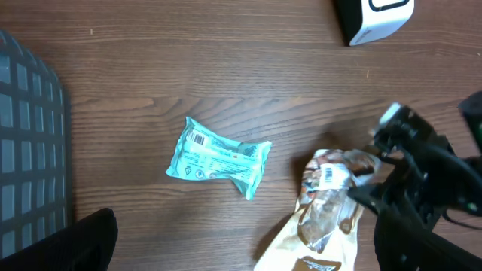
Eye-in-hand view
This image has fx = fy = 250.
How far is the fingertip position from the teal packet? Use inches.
9
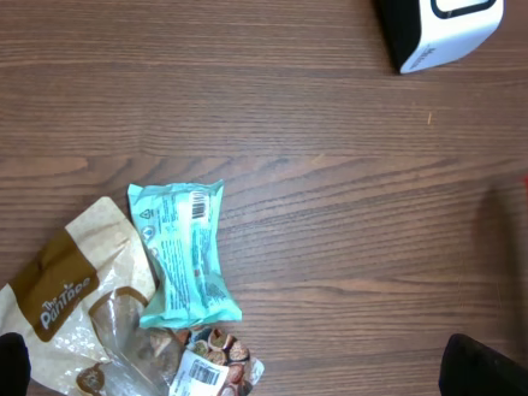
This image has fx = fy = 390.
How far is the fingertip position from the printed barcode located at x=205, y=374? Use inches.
9
